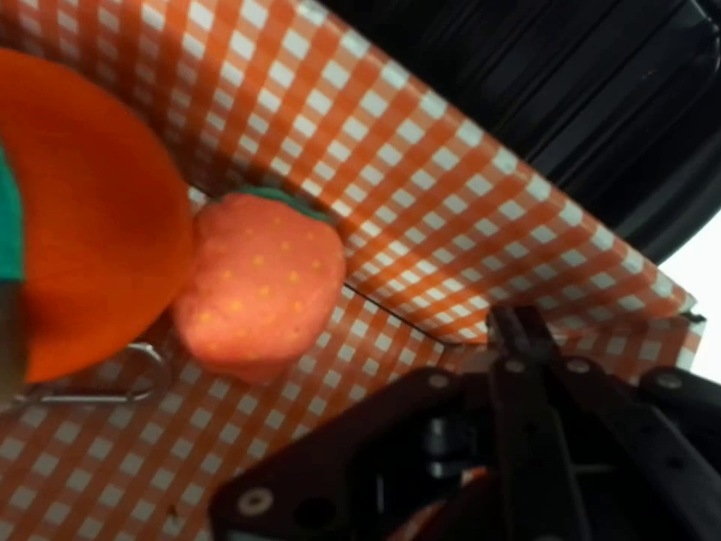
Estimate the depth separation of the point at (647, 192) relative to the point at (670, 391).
The gap is 8.2 cm.
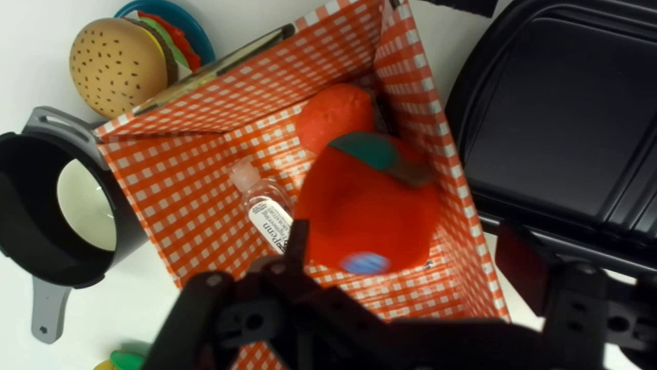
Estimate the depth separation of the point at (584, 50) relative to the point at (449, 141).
The gap is 5.6 cm.
